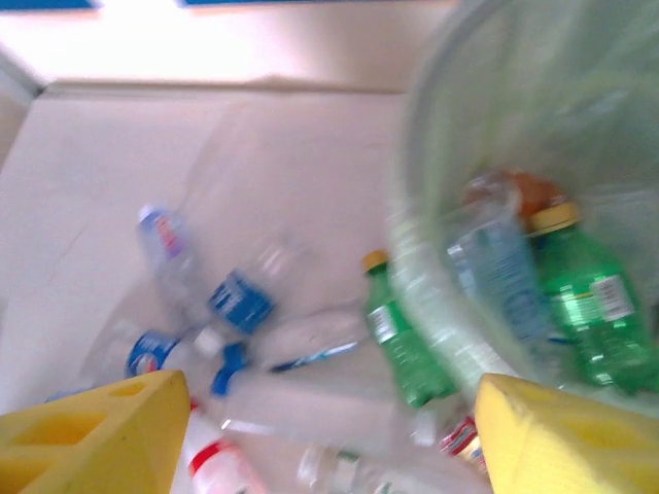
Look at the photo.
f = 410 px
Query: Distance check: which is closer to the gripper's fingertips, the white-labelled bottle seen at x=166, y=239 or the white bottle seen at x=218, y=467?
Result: the white bottle
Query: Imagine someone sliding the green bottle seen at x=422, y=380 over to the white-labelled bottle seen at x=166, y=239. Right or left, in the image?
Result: left
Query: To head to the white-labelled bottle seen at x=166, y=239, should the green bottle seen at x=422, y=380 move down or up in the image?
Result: up
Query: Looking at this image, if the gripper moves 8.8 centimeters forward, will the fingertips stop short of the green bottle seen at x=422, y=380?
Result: yes
